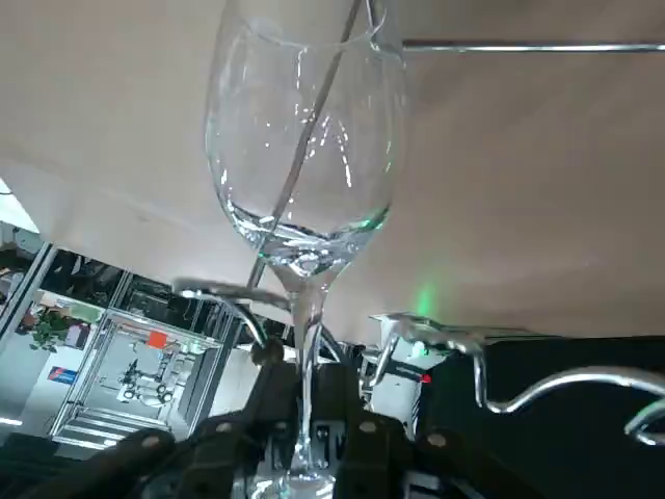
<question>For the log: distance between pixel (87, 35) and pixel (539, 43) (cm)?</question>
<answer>I'd say 40.1 cm.</answer>
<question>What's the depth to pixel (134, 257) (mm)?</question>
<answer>It's about 1231 mm away.</answer>
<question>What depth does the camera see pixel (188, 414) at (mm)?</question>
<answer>The camera is 4728 mm from pixel (188, 414).</answer>
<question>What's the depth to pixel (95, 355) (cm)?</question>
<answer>427.6 cm from the camera.</answer>
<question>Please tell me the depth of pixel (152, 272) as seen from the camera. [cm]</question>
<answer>139.6 cm or so.</answer>
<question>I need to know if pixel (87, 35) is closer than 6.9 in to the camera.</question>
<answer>no</answer>
